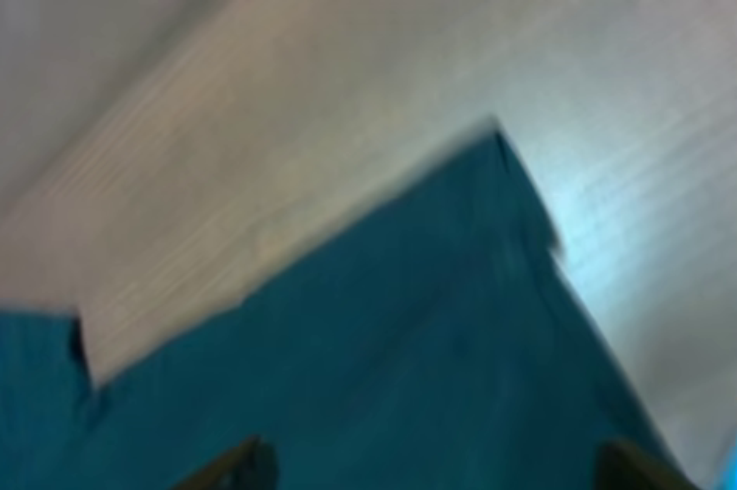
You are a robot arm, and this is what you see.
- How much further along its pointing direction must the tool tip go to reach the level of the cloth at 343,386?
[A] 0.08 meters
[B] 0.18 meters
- [B]
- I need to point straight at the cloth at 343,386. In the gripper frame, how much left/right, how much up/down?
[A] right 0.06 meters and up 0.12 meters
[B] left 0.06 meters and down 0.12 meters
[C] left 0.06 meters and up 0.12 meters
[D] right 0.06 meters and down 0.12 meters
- [B]
